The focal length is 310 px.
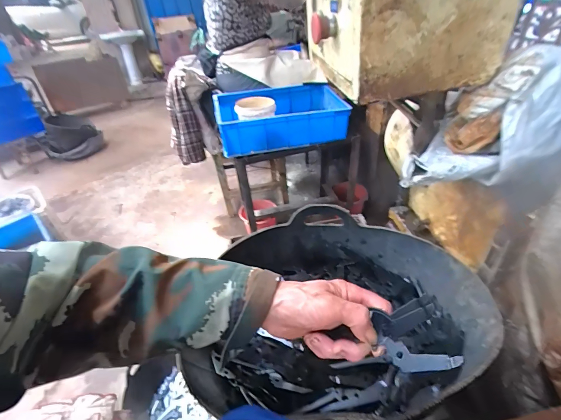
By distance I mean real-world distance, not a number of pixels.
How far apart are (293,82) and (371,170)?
0.633 m

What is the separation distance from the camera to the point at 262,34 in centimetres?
151.7

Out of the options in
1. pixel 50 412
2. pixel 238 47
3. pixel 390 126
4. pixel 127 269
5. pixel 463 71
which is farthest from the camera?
pixel 238 47

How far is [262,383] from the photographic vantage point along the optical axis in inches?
17.15

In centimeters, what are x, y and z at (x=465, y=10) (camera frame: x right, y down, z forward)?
(21.4, -23.1, 35.5)

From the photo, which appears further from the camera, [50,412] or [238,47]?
[238,47]

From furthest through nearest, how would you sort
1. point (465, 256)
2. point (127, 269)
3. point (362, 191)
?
point (362, 191)
point (465, 256)
point (127, 269)

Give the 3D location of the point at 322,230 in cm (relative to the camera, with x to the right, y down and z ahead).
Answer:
(8.6, 4.3, 62.6)

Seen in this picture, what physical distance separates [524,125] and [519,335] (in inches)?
11.62

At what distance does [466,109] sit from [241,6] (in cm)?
141.1

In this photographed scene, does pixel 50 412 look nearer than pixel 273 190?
Yes

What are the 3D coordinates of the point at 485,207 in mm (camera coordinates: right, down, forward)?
(340, -5, 510)

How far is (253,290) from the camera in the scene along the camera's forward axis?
0.308m

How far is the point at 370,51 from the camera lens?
1.204 feet

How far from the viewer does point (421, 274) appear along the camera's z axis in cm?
55.7

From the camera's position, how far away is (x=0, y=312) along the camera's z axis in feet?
0.777

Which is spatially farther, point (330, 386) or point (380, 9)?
point (330, 386)

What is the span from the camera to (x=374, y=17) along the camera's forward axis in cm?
34.5

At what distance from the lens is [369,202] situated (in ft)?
5.753

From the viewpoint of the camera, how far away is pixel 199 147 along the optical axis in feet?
5.563

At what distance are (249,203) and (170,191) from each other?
1277 millimetres

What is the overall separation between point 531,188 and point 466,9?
0.263m

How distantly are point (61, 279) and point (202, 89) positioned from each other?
1.423m
